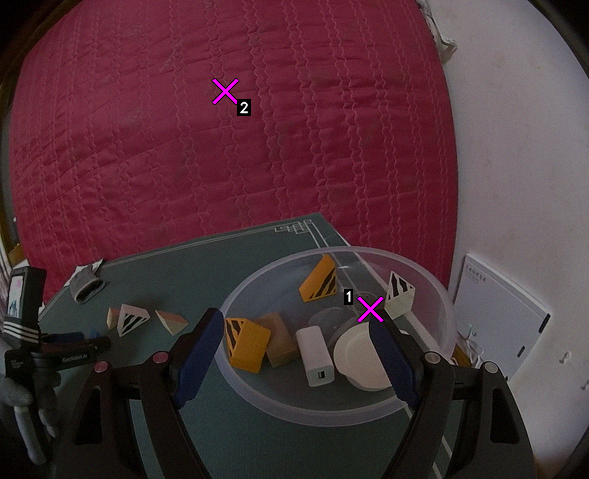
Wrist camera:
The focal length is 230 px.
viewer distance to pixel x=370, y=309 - 23 centimeters
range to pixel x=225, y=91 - 42 centimeters
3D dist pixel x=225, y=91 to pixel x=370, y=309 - 53 centimeters
